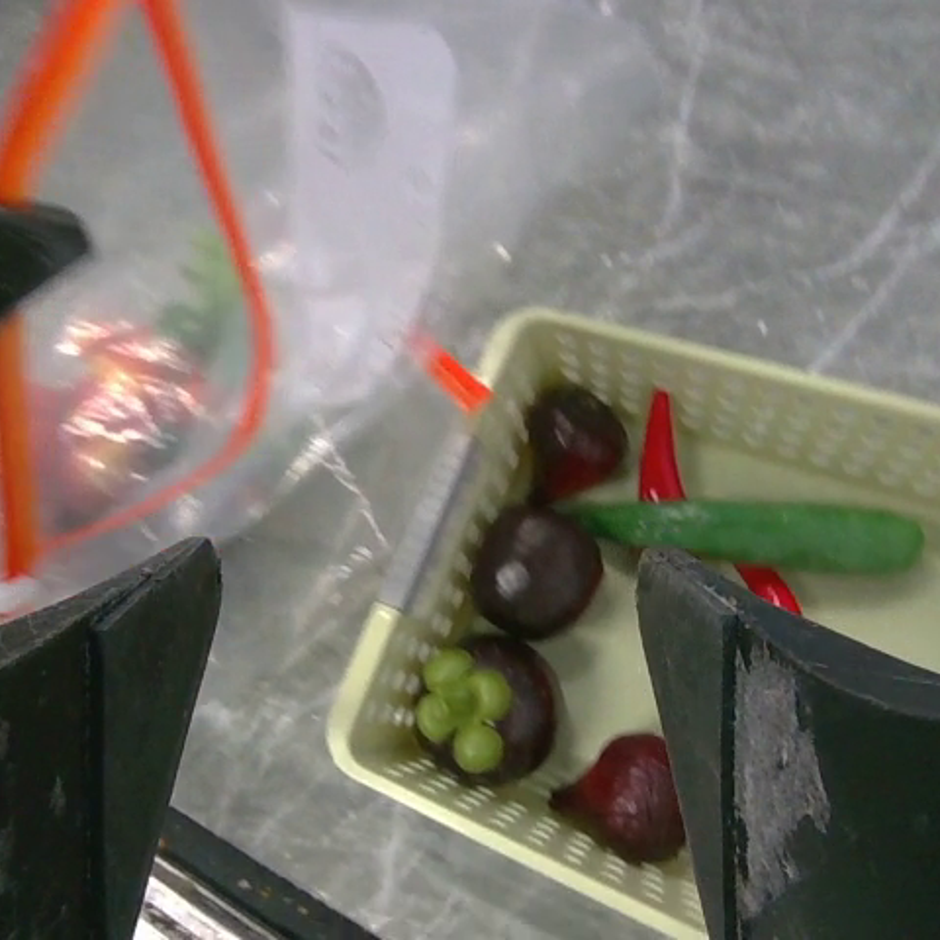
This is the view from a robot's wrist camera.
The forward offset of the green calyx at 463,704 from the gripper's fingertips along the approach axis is 3.9 cm.
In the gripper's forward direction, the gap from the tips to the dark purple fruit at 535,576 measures 8.8 cm.
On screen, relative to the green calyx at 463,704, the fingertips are higher.
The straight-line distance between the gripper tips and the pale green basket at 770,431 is 24.3 cm.
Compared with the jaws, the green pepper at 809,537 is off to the right.
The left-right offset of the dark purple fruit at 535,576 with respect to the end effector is 3.6 cm right.
